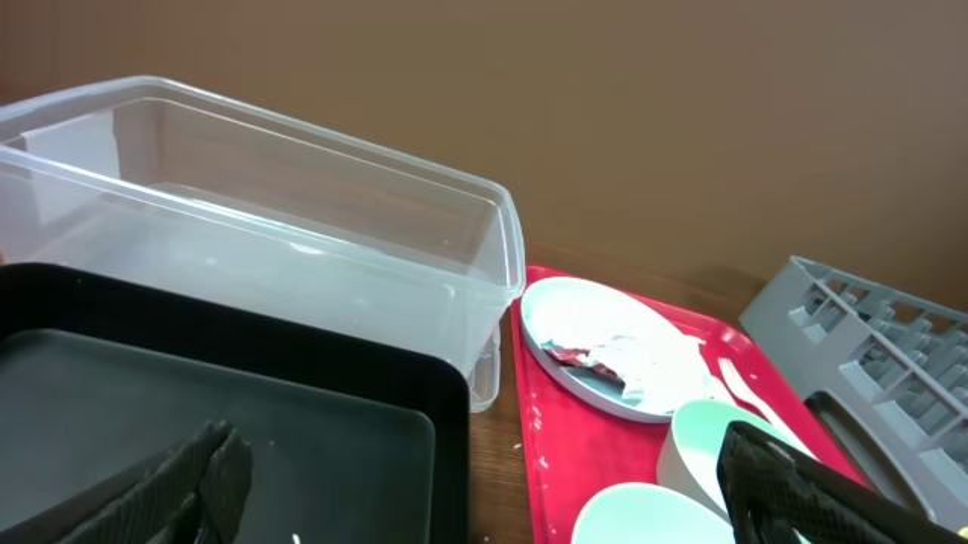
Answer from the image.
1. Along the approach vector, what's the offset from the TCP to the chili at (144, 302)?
Not visible.
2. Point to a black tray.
(152, 408)
